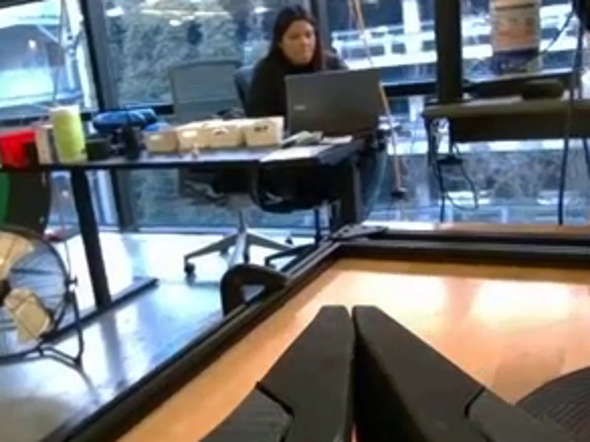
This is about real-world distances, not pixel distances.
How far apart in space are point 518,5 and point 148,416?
1271 millimetres

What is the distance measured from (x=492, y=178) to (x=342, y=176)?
1.086 metres

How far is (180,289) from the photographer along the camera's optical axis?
129.51 inches

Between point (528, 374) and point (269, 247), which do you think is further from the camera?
point (269, 247)

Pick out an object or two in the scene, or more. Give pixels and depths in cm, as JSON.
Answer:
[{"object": "table", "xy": [447, 291], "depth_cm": 72.4}]

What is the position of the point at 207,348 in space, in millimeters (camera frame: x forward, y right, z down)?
(616, -83, 120)

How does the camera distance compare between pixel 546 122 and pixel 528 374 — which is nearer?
pixel 528 374

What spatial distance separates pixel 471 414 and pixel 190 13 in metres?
3.958

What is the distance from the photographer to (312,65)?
2717mm

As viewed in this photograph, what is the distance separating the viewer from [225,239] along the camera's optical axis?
3520 mm

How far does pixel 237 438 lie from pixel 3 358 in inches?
108.36

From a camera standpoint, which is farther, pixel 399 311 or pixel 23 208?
pixel 23 208

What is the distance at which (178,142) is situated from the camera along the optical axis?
2.516m

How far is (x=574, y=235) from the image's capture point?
804 mm

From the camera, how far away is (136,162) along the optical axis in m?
2.436

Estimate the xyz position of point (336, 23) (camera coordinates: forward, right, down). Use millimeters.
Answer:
(3502, 221, -1059)

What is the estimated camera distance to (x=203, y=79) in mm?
3305

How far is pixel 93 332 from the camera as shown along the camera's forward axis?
2.831m
